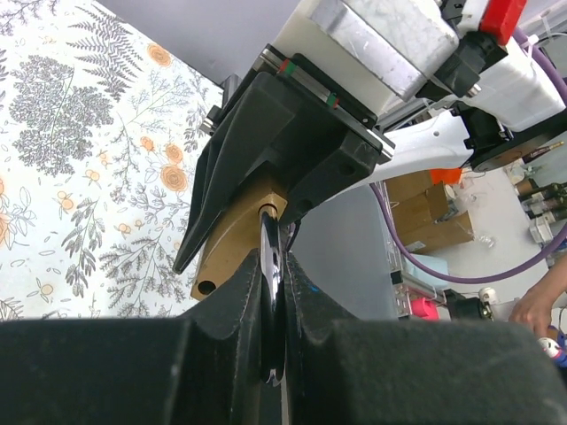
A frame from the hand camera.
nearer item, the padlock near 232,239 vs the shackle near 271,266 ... The shackle.
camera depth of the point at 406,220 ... 85 inches.
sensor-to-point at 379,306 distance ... 29 inches.
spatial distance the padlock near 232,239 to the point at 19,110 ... 13 inches.
